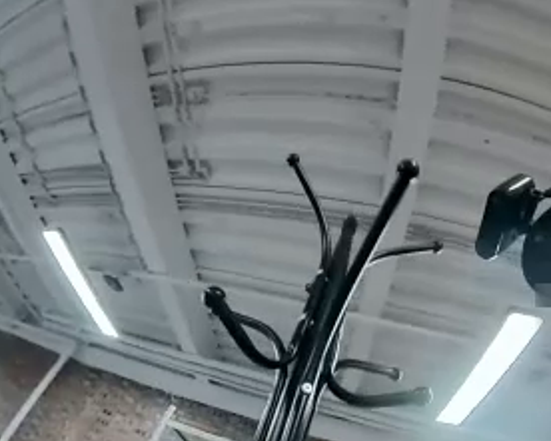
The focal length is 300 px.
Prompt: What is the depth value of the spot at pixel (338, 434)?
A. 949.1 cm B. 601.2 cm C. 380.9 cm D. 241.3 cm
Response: D

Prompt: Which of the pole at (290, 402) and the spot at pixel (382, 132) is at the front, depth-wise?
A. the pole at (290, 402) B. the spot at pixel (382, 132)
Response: A

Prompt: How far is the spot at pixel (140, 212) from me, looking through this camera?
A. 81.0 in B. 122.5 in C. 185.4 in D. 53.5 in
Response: A

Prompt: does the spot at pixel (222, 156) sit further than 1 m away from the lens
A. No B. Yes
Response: B

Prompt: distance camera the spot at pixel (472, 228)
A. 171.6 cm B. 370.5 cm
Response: A

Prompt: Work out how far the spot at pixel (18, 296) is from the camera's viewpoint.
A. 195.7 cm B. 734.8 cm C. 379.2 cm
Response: C

